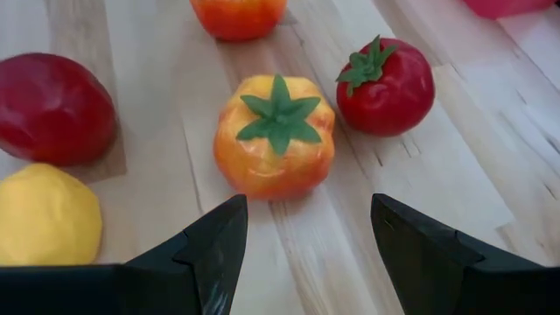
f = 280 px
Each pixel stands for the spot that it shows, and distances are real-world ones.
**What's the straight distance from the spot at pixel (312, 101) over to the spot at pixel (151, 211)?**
130 millimetres

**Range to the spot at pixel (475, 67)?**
280 millimetres

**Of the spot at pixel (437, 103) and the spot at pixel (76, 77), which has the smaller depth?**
the spot at pixel (76, 77)

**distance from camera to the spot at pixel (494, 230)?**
210 millimetres

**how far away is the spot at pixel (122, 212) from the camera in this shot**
190 millimetres

